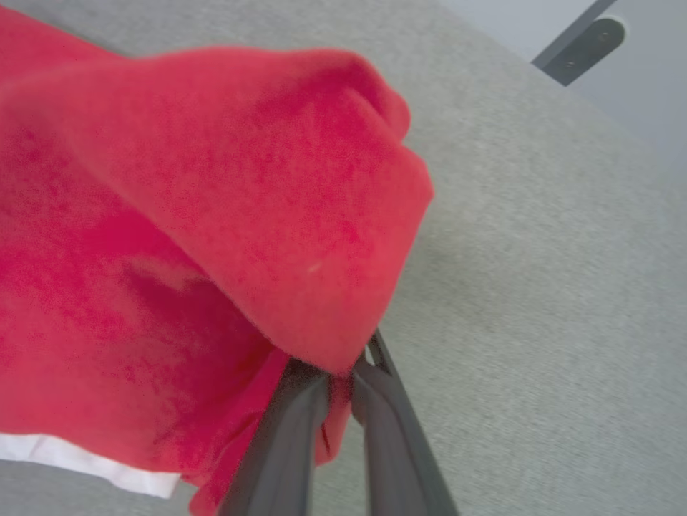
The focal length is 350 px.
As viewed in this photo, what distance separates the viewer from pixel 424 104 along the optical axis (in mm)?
214

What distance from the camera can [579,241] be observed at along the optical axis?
0.741 feet

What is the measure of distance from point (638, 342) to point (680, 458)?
0.260 feet

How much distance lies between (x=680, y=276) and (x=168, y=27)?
0.363 meters

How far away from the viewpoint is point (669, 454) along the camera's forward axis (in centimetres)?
21.2

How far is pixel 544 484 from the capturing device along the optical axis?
0.194 metres

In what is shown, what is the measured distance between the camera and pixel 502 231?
0.216 m

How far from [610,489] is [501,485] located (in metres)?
0.076

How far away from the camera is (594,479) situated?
200 mm

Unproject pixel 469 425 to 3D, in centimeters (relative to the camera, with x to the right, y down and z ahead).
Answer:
(7.0, 9.3, 19.0)

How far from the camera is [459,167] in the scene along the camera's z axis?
0.702 feet

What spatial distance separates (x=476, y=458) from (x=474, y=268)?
0.351 feet

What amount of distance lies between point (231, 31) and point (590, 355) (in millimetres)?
288

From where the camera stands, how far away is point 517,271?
8.43 inches

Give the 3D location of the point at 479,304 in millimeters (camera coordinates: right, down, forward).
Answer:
(79, 27, 205)

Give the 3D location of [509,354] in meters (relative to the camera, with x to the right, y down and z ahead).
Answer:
(0.097, 0.056, 0.203)

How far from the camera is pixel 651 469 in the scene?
0.208 meters

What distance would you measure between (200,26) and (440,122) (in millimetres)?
147
